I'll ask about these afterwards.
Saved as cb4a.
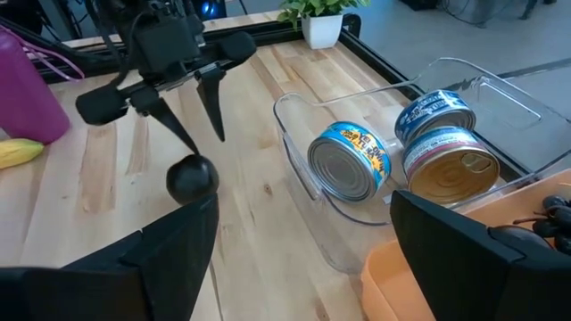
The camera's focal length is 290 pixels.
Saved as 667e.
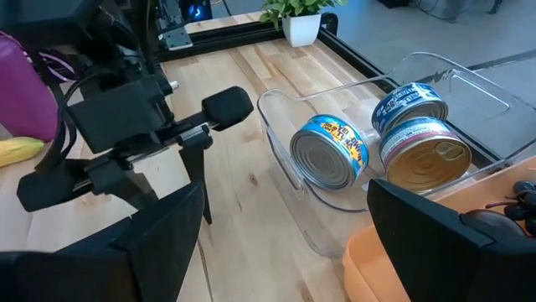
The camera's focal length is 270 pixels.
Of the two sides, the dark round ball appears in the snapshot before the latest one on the left.
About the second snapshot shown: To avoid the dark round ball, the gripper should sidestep left.
